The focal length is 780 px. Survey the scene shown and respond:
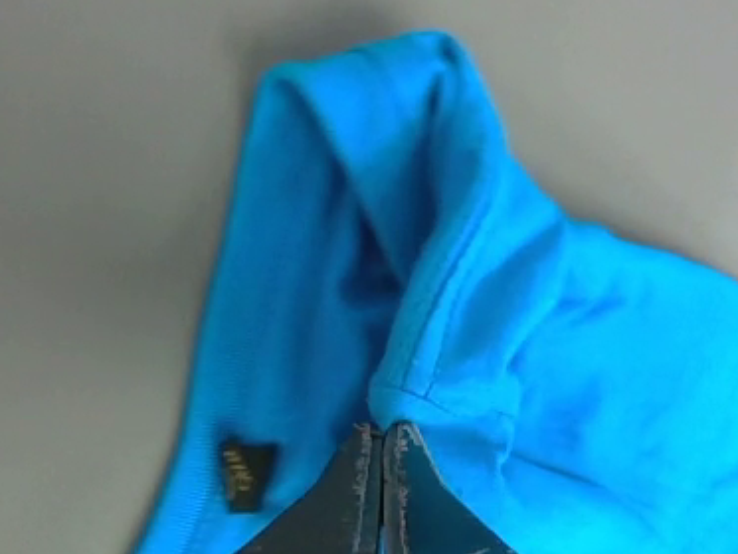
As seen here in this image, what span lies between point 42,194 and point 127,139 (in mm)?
20

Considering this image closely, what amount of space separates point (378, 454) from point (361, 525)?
0.102ft

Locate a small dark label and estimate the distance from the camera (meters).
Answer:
(244, 469), 0.176 meters

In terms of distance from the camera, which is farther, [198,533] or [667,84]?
[667,84]

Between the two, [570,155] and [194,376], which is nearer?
[194,376]

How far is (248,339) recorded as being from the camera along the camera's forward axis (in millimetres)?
176

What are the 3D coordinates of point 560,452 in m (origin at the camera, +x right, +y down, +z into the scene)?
(0.058, 0.053, 0.228)

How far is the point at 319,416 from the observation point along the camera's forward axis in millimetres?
183

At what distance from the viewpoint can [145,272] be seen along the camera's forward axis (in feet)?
0.54

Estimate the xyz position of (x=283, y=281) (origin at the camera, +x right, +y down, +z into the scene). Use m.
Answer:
(-0.019, 0.001, 0.177)

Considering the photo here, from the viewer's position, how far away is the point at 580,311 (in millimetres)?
224

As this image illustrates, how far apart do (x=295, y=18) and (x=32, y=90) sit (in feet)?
0.19

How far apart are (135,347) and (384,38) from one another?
91 mm

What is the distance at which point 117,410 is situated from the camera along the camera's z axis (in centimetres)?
16.6

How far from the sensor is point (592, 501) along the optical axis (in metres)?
0.23

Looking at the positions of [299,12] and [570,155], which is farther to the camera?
[570,155]

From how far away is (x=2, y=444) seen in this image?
156mm

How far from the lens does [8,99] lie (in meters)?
0.15
